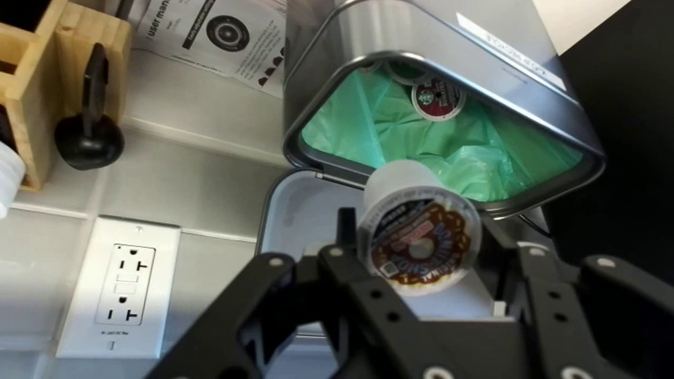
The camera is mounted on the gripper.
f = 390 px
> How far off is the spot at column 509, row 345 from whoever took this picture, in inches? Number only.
3.4
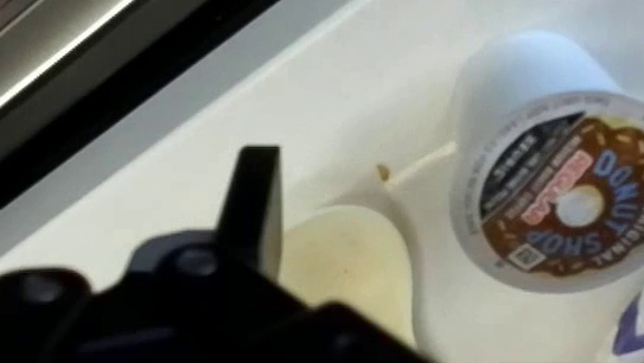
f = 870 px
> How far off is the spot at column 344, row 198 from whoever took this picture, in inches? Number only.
9.2
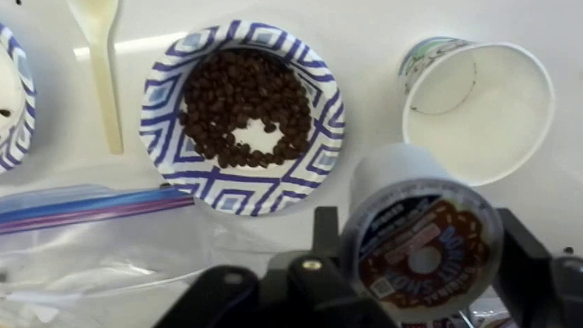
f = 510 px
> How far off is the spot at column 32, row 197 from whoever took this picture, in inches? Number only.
16.7
